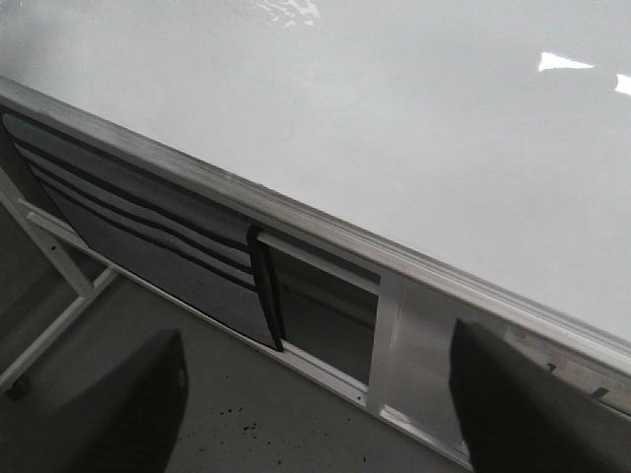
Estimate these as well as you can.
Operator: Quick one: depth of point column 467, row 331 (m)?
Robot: 0.105
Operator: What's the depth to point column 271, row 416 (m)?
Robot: 1.090
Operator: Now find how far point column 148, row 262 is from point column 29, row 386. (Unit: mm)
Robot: 701
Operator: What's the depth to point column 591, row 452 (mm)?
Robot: 64
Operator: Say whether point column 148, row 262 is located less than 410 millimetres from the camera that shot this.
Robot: no
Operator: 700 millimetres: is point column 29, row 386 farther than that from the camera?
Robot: yes
